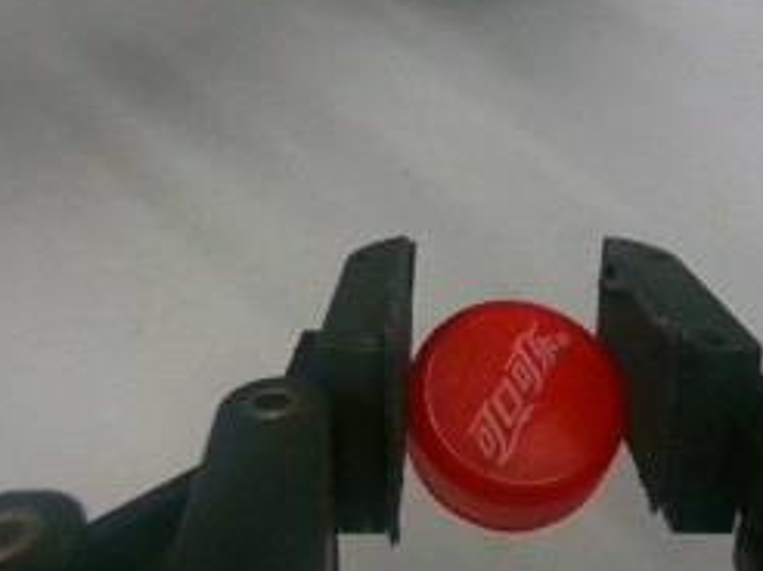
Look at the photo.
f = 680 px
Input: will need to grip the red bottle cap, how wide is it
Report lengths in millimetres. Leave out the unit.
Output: 27
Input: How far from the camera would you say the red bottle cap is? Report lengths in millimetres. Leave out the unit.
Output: 83
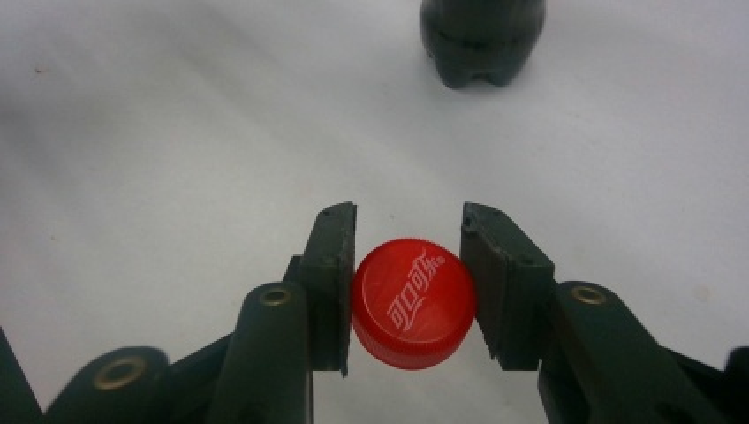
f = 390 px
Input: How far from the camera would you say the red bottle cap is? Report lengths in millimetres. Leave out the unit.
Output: 83
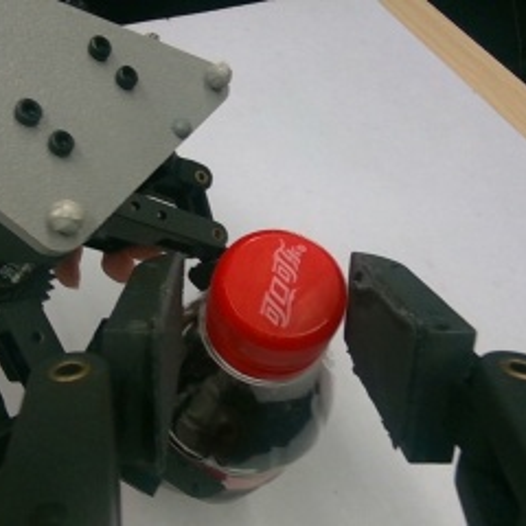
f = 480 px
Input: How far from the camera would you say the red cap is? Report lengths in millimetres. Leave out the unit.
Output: 111
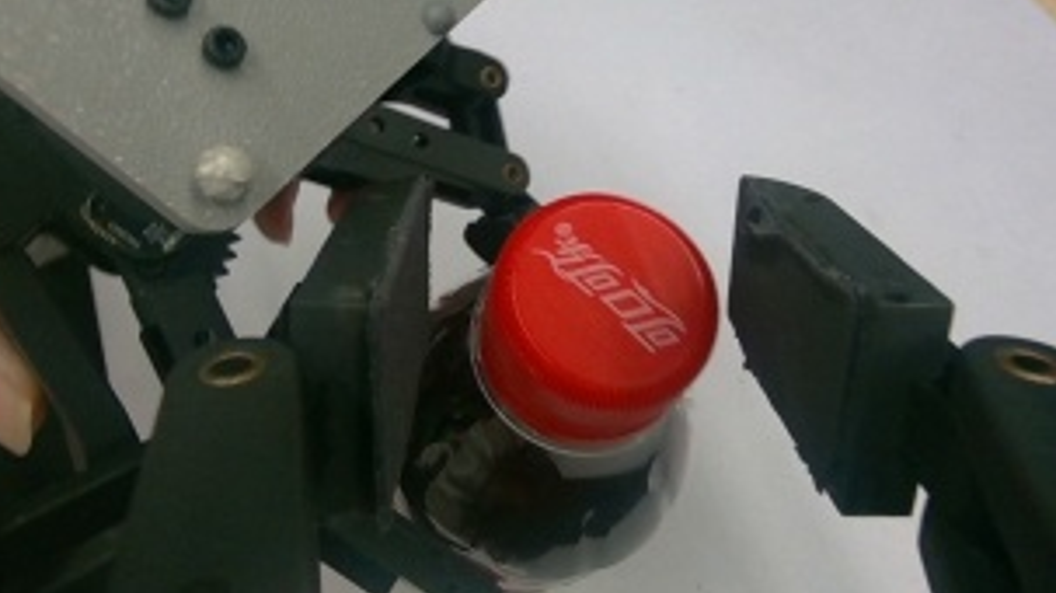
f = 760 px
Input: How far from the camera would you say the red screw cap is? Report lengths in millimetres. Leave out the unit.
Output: 84
